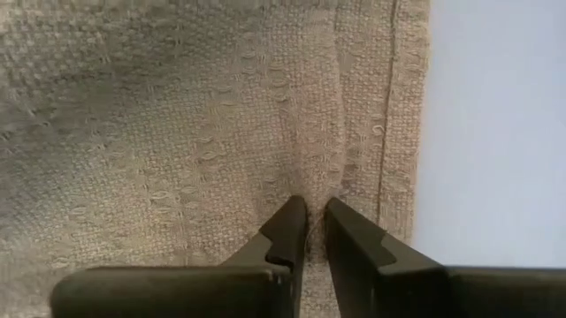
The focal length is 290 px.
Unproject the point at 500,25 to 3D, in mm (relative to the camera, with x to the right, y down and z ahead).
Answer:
(92, -57, 120)

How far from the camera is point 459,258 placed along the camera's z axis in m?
0.122

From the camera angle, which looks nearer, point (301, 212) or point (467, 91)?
point (301, 212)

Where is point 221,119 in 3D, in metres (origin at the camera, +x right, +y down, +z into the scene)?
(-0.024, -0.015, 0.107)

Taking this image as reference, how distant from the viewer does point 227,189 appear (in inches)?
4.36

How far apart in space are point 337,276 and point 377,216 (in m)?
0.039

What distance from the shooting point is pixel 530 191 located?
12.3 cm

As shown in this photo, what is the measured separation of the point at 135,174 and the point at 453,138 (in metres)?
0.131

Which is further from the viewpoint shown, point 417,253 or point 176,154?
point 176,154

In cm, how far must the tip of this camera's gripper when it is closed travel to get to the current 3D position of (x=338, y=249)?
2.6

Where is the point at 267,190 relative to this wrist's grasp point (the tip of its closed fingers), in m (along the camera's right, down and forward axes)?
(-0.017, -0.007, 0.003)

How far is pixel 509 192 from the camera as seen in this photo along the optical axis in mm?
122

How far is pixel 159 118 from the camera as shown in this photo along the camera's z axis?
10.6cm

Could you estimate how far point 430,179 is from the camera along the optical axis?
12.1cm

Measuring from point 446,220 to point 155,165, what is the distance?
4.76 inches

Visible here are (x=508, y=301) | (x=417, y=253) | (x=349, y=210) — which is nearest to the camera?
(x=508, y=301)

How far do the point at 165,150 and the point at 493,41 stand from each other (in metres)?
0.143

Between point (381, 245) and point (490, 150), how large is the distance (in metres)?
0.090

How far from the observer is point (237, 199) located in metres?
0.111

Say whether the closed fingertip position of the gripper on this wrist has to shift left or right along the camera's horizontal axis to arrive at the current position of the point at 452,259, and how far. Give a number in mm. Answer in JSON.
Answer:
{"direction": "right", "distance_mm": 62}

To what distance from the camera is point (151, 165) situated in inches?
4.25

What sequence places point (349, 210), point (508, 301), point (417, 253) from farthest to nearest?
point (349, 210) > point (417, 253) > point (508, 301)

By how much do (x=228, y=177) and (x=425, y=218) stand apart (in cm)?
8.4

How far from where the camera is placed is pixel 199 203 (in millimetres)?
109

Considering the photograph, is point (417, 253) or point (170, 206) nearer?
point (417, 253)

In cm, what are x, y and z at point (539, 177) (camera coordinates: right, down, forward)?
(11.2, 0.7, 12.4)
